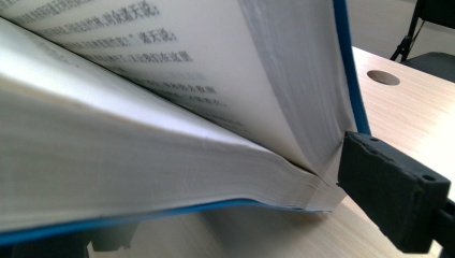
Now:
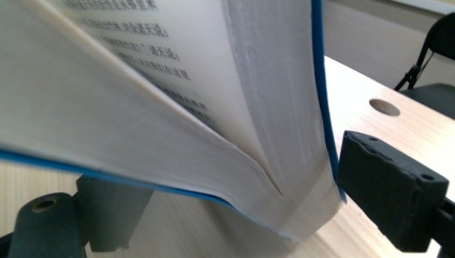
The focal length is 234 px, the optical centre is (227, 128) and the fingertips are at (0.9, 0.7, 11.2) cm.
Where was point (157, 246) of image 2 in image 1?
[163, 243]
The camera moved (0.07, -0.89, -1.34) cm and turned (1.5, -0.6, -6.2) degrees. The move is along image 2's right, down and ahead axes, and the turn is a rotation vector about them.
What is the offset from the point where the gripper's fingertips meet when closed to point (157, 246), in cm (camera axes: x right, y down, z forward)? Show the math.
In image 1: (163, 243)
Lens distortion: small
Without the rotation = (163, 243) rotated by (-1.5, 0.6, 6.2) degrees = (152, 243)
Shift in x = 152 − 157 = -5 px, too small to triangulate
Estimated depth ≈ 17.9 cm
Right of the camera = (x − centre x) × depth ÷ focal length = (157 − 227) × 17.9 ÷ 234 = -5.4 cm
Down from the camera = (y − centre y) × depth ÷ focal length = (246 − 128) × 17.9 ÷ 234 = 9.0 cm
From the fingertips = (right, down, depth) − fingertips = (-5.4, 9.0, 17.9) − (0.9, 0.7, 11.2) = (-6.3, 8.3, 6.7) cm
Between the fingers? no
